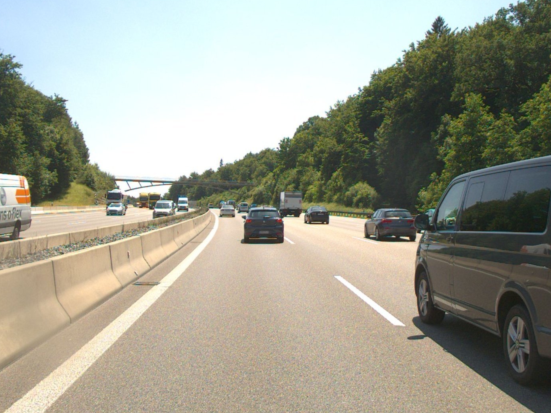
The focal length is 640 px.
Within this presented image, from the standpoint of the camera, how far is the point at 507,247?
6117 mm

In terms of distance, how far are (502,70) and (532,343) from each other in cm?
7750

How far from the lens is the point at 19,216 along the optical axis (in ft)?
87.7

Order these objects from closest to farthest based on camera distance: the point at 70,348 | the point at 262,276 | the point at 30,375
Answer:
the point at 30,375, the point at 70,348, the point at 262,276

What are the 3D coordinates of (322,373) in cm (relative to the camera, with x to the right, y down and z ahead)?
(43, 147, 596)

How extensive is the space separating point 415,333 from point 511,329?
2035 millimetres

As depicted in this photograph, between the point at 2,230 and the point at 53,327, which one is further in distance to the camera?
the point at 2,230

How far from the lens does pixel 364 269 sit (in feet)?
52.2

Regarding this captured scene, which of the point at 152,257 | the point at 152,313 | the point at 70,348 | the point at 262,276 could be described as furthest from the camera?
the point at 152,257

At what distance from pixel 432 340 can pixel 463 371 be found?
1.49 metres

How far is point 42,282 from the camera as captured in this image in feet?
25.3

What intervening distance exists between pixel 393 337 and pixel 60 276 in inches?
173

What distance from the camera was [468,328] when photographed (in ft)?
23.5

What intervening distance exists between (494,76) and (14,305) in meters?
74.7

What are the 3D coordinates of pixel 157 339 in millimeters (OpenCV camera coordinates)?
(-1376, 1480, 7459)

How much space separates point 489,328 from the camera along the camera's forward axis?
256 inches

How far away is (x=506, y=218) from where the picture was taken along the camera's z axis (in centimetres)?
618

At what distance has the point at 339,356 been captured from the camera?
667 centimetres

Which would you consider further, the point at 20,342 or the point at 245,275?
the point at 245,275

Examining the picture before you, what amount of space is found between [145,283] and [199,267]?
3374mm

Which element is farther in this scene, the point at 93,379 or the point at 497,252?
the point at 497,252

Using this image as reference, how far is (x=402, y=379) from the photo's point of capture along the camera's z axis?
19.0 ft

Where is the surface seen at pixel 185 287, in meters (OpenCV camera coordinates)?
(-1.72, 1.47, 12.21)
